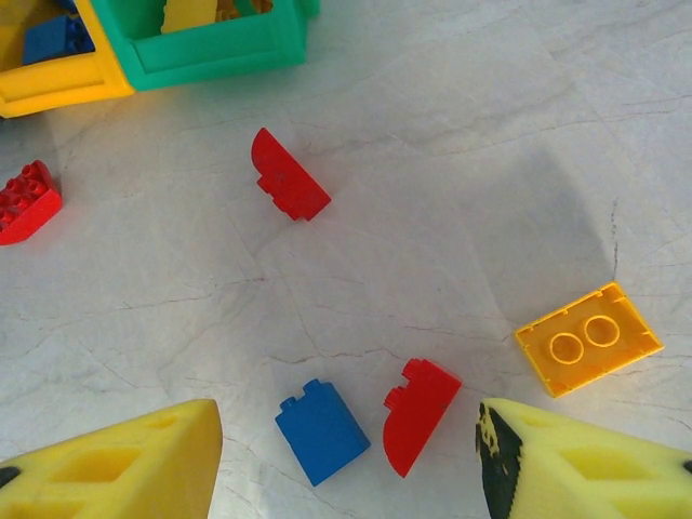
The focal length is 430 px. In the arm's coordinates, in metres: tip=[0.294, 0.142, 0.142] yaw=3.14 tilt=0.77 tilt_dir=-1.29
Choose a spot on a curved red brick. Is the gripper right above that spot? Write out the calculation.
Curved red brick: pixel (420, 416)
Spot straight below the gripper: (407, 399)
Gap right in the picture ≈ 0.005 m
Gap up in the picture ≈ -0.007 m
Picture right, in the arm's axes = (cos(yaw), sin(yaw)) = (cos(3.14), sin(3.14)) = (-1.000, 0.002)
Picture up, in the arm's axes = (-sin(yaw), cos(yaw)) = (-0.002, -1.000)
Move = gap right · picture right + gap up · picture up = 0.005 · (-1.000, 0.002) + (-0.007) · (-0.002, -1.000) = (-0.005, 0.007) m
Goal = tip + move = (0.294, 0.142) + (-0.005, 0.007) = (0.289, 0.149) m
Length of the move = √((-0.005)² + 0.007²) = 0.009 m
Lined up (within 0.02 m)? 0.009 < 0.02, so yes
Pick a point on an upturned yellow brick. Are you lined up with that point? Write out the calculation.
Upturned yellow brick: pixel (587, 337)
Spot straight below the gripper: (407, 399)
Gap right in the picture ≈ 0.077 m
Gap up in the picture ≈ 0.024 m
Picture right, in the arm's axes = (cos(yaw), sin(yaw)) = (cos(3.14), sin(3.14)) = (-1.000, 0.002)
Picture up, in the arm's axes = (-sin(yaw), cos(yaw)) = (-0.002, -1.000)
Move = gap right · picture right + gap up · picture up = 0.077 · (-1.000, 0.002) + 0.024 · (-0.002, -1.000) = (-0.077, -0.024) m
Goal = tip + move = (0.294, 0.142) + (-0.077, -0.024) = (0.217, 0.118) m
Length of the move = √((-0.077)² + (-0.024)²) = 0.081 m
Lined up (within 0.02 m)? 0.081 ≥ 0.02, so no
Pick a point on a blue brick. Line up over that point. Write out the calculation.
Blue brick: pixel (322, 429)
Spot straight below the gripper: (407, 399)
Gap right in the picture ≈ -0.045 m
Gap up in the picture ≈ -0.014 m
Picture right, in the arm's axes = (cos(yaw), sin(yaw)) = (cos(3.14), sin(3.14)) = (-1.000, 0.002)
Picture up, in the arm's axes = (-sin(yaw), cos(yaw)) = (-0.002, -1.000)
Move = gap right · picture right + gap up · picture up = -0.045 · (-1.000, 0.002) + (-0.014) · (-0.002, -1.000) = (0.045, 0.014) m
Goal = tip + move = (0.294, 0.142) + (0.045, 0.014) = (0.339, 0.156) m
Length of the move = √(0.045² + 0.014²) = 0.047 m
Lined up to begin with (within 0.02 m)? 0.047 ≥ 0.02, so no
